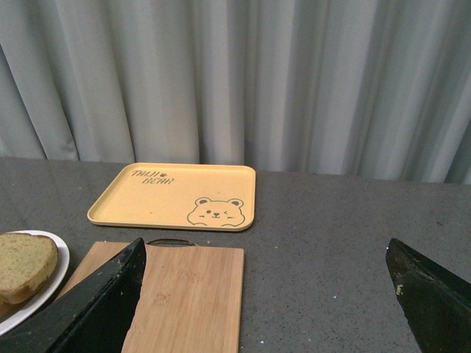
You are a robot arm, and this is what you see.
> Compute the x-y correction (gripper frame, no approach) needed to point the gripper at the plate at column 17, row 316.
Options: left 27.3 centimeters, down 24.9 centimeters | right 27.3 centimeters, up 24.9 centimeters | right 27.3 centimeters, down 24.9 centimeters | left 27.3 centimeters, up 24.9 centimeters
left 27.3 centimeters, down 24.9 centimeters
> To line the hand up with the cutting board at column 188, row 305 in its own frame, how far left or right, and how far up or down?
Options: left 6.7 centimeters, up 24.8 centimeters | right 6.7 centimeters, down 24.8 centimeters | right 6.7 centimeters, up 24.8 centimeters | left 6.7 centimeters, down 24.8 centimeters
left 6.7 centimeters, down 24.8 centimeters
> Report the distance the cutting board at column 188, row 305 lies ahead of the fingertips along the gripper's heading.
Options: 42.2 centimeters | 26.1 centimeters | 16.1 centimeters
16.1 centimeters
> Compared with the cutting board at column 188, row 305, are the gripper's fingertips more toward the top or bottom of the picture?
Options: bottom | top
top
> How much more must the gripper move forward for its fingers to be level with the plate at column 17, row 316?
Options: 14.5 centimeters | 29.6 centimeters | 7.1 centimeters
14.5 centimeters
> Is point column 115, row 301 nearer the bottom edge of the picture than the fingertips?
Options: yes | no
yes
